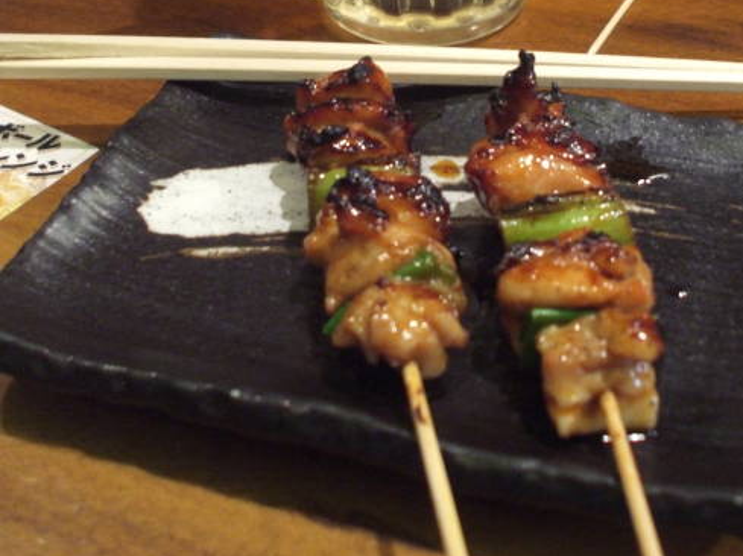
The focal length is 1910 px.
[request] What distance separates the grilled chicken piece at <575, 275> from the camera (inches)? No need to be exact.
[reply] About 16 in
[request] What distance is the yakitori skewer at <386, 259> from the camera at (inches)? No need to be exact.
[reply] About 16 in
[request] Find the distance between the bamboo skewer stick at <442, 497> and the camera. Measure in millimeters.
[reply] About 366 mm
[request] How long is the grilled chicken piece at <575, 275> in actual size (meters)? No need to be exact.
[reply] About 0.03 m
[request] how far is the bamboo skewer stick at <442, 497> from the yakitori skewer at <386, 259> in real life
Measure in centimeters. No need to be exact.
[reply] About 6 cm
